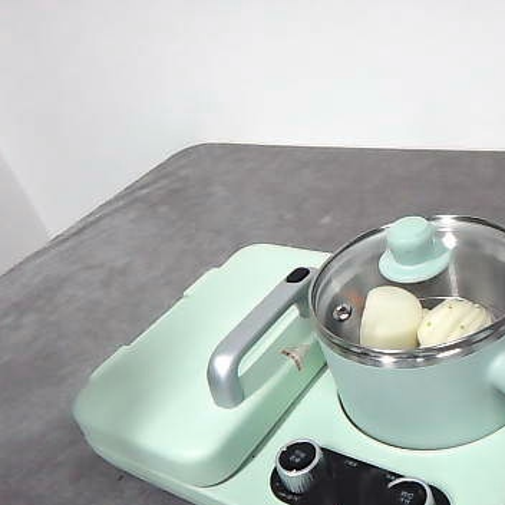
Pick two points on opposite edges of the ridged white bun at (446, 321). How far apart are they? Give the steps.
Actual span ≈ 4.8 cm
Edges: (417, 335), (482, 305)
Span in pixels = √((482 - 417)² + (335 - 305)²) = 72 px
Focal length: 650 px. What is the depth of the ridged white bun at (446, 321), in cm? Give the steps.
Distance = focal length · actual span / span in pixels = 650 · 4.8 / 72 = 43.3 cm
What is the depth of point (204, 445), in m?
0.456
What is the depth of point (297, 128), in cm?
103.8
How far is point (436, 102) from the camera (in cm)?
87.9
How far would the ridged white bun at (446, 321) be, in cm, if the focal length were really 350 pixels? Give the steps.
Distance = focal length · actual span / span in pixels = 350 · 4.8 / 72 = 23.3 cm
